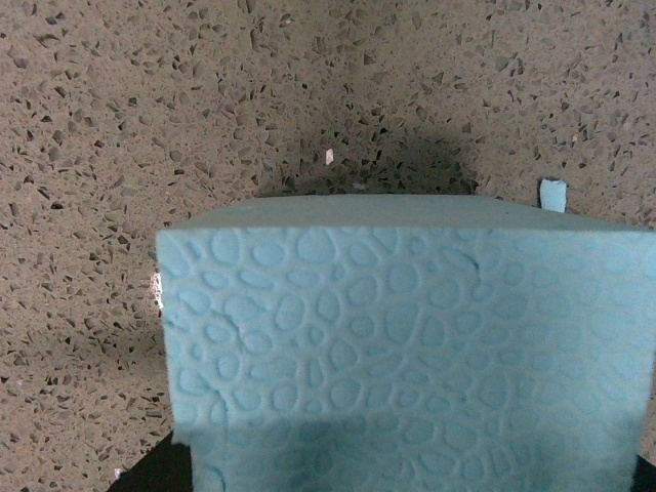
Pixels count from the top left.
Q1. When you look at this photo, can you tell me which of the two, the spot at pixel (81,429) or the spot at pixel (455,406), is positioned farther away from the camera that took it?
A1. the spot at pixel (81,429)

Q2. Is the spot at pixel (186,360) farther from the camera than the spot at pixel (604,60), or is it the other way around?
A2. the spot at pixel (604,60)

Q3. Farther one, the spot at pixel (140,158) or the spot at pixel (585,455)?
A3. the spot at pixel (140,158)

